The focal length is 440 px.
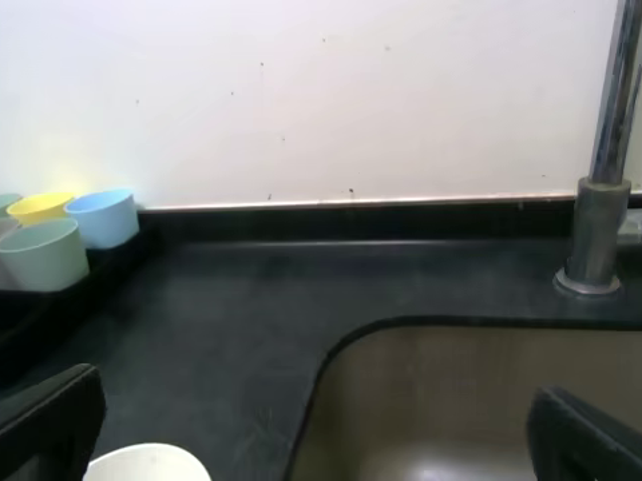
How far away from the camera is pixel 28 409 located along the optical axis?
7.6cm

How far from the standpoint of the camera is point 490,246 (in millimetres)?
461

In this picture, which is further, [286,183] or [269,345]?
[286,183]

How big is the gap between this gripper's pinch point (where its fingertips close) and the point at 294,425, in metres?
0.203

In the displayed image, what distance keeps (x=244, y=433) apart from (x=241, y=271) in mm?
213

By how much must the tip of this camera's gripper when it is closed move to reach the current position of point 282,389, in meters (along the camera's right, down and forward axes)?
(-0.027, 0.072, 0.218)

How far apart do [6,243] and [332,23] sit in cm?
38.9

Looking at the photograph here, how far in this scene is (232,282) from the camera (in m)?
0.455

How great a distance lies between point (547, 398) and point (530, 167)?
42.9 cm

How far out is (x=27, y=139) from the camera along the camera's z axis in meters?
0.561

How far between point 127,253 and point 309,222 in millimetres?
210

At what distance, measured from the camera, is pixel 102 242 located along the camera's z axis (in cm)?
48.3

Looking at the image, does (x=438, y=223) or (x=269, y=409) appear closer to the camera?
(x=269, y=409)

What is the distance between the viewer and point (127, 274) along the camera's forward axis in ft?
1.602

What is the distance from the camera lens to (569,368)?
313 mm

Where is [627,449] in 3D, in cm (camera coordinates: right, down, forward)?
(4.9, 3.3, 6.9)

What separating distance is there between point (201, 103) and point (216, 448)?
14.63 inches

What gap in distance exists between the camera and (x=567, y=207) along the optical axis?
1.492 ft

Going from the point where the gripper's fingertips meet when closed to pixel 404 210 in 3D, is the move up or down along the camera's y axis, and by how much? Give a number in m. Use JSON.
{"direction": "up", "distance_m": 0.069}

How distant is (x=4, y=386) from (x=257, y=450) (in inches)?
9.30

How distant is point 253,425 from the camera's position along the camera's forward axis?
0.289 m

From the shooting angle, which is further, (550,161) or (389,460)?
(550,161)

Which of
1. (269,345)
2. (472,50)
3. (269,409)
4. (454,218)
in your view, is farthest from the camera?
(454,218)

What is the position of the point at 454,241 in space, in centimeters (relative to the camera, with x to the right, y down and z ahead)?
(14.5, 0.1, 48.1)

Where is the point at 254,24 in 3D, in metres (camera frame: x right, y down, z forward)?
(-0.069, -0.224, 0.453)

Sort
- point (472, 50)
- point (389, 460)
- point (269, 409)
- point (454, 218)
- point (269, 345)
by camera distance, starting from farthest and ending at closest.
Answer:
point (454, 218)
point (472, 50)
point (269, 345)
point (269, 409)
point (389, 460)

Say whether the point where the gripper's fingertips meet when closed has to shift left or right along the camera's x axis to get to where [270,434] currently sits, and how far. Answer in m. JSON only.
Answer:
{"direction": "left", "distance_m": 0.031}
